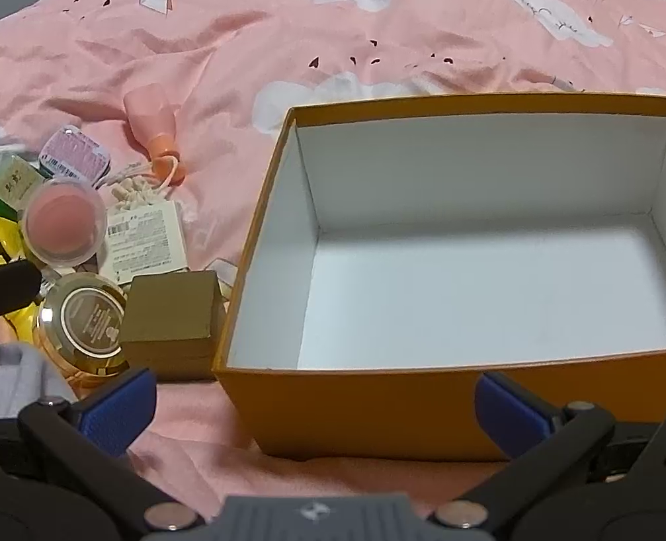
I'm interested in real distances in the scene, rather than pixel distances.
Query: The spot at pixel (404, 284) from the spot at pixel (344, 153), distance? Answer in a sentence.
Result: The estimated distance from the spot at pixel (344, 153) to the spot at pixel (404, 284) is 4.1 inches.
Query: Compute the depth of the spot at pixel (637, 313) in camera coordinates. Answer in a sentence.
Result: The scene depth at the spot at pixel (637, 313) is 12.1 inches.
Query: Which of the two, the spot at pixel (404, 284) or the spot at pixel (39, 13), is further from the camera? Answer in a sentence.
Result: Comparing how far the spot at pixel (404, 284) and the spot at pixel (39, 13) are from the camera, the farther is the spot at pixel (39, 13).
